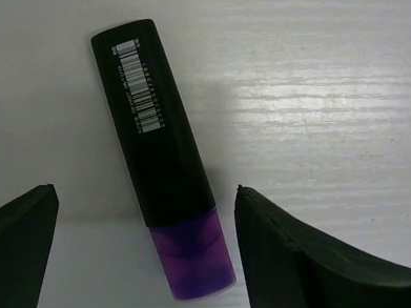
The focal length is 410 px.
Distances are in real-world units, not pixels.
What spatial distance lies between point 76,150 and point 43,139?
0.52 inches

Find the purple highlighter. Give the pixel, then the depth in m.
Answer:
(162,159), 0.146 m

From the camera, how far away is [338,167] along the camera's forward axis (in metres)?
0.168

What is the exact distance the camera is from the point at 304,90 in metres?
0.161

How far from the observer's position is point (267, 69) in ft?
0.518

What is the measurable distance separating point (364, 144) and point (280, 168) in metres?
0.034

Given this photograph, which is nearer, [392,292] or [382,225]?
[392,292]

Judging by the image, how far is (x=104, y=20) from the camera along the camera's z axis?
14.8cm

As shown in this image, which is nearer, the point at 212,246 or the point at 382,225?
the point at 212,246

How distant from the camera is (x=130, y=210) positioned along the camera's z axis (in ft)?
0.534

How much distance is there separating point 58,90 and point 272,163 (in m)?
0.088

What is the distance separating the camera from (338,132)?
16.6 cm

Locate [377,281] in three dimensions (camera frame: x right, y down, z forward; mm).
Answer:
(24, 18, 60)

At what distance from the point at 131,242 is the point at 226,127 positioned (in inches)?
2.34

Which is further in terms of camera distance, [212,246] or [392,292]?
[212,246]

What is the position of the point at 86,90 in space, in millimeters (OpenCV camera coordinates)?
(-45, -24, 152)

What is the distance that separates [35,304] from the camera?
12.4cm

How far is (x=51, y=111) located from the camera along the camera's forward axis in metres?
0.152
